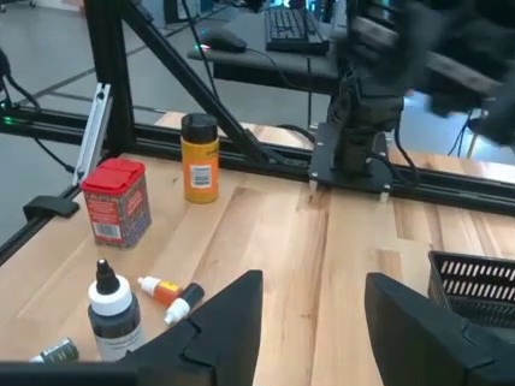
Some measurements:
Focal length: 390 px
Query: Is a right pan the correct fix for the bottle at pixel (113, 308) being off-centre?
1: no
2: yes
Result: 1
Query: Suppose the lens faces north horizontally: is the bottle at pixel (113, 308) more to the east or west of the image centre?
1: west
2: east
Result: 1
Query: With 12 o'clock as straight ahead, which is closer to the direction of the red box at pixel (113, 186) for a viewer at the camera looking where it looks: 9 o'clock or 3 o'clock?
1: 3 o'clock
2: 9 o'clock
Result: 2
